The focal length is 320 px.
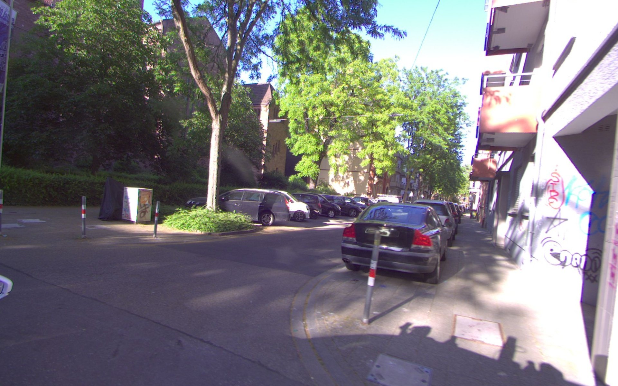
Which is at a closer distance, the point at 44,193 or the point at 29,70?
the point at 44,193

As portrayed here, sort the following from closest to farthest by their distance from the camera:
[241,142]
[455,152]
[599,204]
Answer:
[599,204] < [241,142] < [455,152]

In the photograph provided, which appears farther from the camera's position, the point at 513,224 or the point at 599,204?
the point at 513,224

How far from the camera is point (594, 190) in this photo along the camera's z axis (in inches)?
205

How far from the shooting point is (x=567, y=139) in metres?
5.69

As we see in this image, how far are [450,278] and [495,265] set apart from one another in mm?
2550

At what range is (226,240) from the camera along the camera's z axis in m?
9.57

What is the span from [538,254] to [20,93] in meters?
17.6

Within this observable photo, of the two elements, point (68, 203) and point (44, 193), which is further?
point (68, 203)

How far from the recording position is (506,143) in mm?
8882

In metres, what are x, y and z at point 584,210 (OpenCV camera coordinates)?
(4.62, 0.14, 5.35)

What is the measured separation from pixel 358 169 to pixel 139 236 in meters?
44.3

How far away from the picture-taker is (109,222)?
9.97m

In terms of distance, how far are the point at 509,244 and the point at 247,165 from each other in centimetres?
1911

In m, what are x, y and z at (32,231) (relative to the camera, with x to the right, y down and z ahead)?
(-6.70, 0.70, 7.67)

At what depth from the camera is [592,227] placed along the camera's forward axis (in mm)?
5211

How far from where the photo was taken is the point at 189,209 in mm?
11899

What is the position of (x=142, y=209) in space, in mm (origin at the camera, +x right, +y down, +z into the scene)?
(-5424, 256, 10249)

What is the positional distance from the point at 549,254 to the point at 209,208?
395 inches

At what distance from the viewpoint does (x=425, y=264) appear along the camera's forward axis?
524cm

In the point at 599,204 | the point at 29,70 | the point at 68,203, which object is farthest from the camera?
the point at 29,70

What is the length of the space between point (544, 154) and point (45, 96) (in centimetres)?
1675

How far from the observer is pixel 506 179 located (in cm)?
1155
